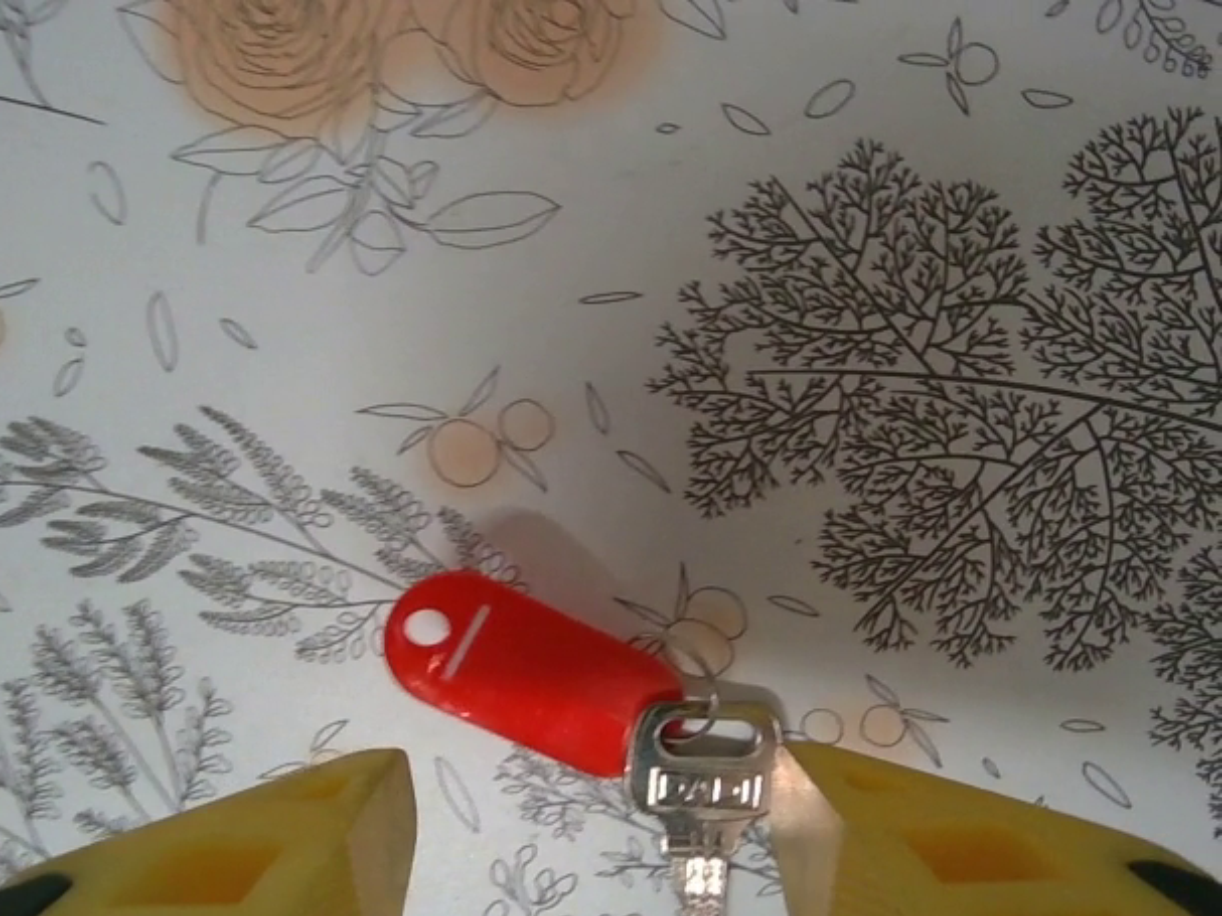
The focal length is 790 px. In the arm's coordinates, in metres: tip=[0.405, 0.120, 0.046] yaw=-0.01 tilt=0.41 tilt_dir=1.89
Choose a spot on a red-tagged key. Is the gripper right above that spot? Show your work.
Red-tagged key: pixel (478, 649)
Where the gripper would land: (615, 706)
Gap right in the image ≈ -0.020 m
Gap up in the image ≈ 0.011 m
Image right, in the arm's axes = (cos(yaw), sin(yaw)) = (cos(-0.01), sin(-0.01)) = (1.000, -0.010)
Image up, in the arm's axes = (-sin(yaw), cos(yaw)) = (0.010, 1.000)
Move = gap right × image right + gap up × image up = -0.020 × (1.000, -0.010) + 0.011 × (0.010, 1.000) = (-0.020, 0.011) m
New position = tip + move = (0.405, 0.120) + (-0.020, 0.011) = (0.385, 0.131) m
Distance to move = √((-0.020)² + 0.011²) = 0.023 m
Lined up (within 0.02 m)? 0.023 ≥ 0.02, so no
